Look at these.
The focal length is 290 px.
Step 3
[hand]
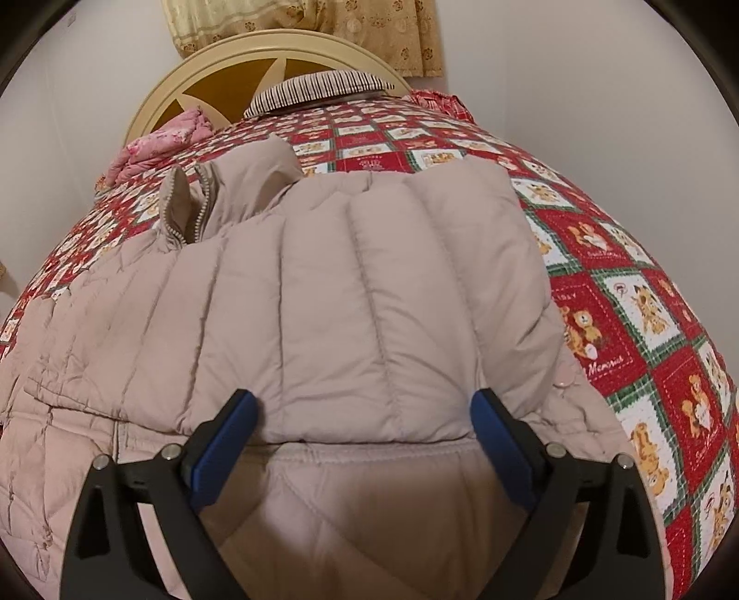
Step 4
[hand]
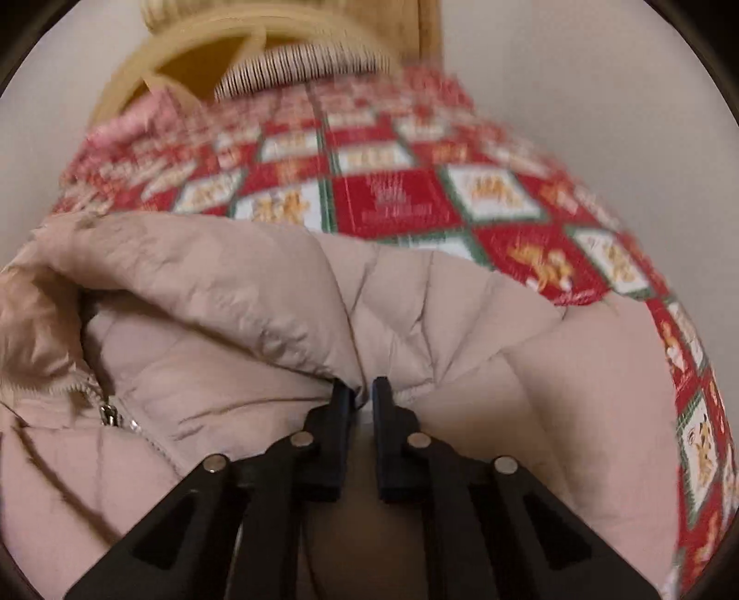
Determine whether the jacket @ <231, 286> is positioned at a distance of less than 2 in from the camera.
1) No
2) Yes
1
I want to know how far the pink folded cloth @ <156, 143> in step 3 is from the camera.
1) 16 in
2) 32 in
2
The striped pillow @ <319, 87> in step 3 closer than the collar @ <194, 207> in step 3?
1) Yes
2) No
2
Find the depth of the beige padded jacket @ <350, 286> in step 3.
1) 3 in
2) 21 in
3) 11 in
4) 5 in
4
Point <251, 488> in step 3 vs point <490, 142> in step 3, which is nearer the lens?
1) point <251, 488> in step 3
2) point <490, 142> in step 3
1
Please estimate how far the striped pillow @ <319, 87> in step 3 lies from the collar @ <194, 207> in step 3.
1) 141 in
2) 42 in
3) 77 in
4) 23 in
2
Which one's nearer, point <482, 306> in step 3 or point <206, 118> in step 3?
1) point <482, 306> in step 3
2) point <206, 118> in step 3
1
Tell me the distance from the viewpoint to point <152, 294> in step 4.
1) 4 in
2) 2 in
1
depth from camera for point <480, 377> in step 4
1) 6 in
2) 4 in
2
